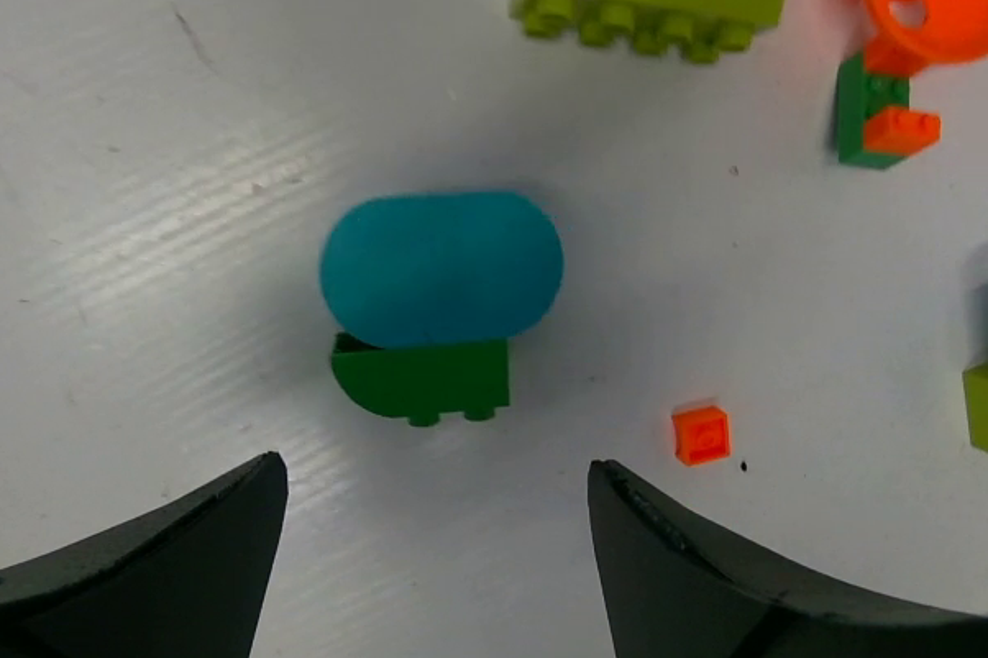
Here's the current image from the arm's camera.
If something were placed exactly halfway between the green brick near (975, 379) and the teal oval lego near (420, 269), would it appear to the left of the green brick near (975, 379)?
Yes
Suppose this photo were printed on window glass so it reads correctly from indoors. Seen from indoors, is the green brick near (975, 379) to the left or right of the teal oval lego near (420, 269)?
Right
